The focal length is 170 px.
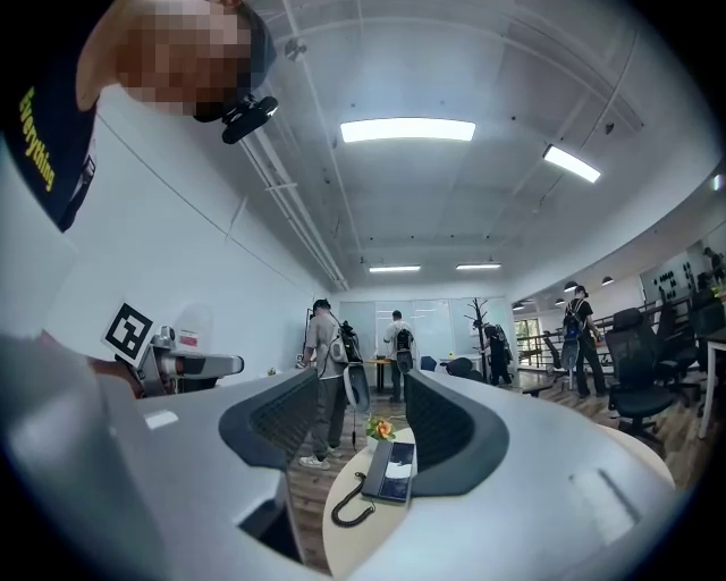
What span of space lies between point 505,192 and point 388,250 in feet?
9.949

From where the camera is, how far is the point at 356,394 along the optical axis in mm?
1397

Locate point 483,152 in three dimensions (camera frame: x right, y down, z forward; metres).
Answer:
(1.875, -2.094, 1.911)

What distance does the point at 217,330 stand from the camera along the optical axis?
54.32 inches

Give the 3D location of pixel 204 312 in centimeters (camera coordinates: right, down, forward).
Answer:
(-144.2, 22.9, 123.1)

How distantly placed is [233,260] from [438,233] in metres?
4.287

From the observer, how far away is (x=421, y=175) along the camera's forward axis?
8.280ft

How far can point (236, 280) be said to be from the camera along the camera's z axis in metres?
1.707

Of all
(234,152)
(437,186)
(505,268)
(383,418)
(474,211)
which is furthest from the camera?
(505,268)

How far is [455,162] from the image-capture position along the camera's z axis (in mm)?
2196

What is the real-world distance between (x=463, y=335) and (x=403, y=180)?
4291 millimetres

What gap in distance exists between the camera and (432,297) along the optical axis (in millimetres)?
4890

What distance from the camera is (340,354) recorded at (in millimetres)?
1495

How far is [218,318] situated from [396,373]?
3.177 m

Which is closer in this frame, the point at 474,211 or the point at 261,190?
the point at 261,190

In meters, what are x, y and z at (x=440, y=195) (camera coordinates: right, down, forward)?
(1.499, -1.769, 2.906)

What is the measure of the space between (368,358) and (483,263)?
3928mm

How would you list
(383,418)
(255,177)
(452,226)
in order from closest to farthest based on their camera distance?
(255,177) < (383,418) < (452,226)

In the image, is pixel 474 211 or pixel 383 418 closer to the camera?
pixel 383 418

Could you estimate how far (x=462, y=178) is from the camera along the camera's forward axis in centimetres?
247.3

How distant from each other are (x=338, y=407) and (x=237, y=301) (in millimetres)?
1583

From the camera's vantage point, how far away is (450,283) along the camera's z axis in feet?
16.221
